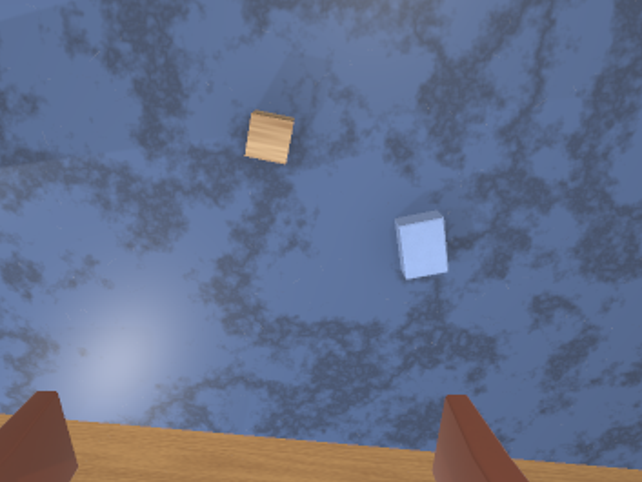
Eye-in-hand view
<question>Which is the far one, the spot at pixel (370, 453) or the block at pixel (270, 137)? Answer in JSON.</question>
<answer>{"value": "spot at pixel (370, 453)"}</answer>
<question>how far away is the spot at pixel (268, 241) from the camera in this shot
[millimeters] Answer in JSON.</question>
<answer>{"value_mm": 332}</answer>
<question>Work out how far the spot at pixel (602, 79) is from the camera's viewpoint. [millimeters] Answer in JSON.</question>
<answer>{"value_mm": 301}</answer>
